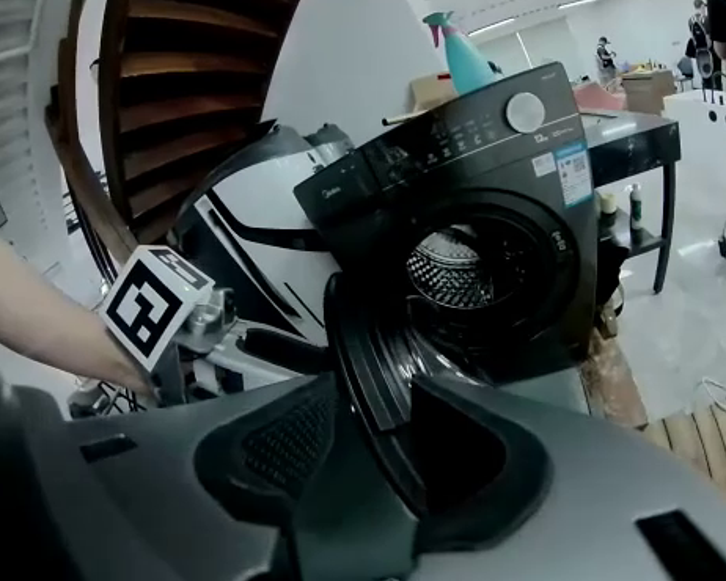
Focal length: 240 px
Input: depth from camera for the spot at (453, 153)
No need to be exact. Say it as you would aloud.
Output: Three hundred forty-six millimetres
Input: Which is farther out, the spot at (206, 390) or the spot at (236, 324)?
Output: The spot at (236, 324)
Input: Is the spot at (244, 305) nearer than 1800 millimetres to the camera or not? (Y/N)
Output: Y
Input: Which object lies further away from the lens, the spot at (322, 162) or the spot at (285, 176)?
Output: The spot at (322, 162)
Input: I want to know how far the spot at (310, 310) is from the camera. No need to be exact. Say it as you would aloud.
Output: Nine hundred sixteen millimetres
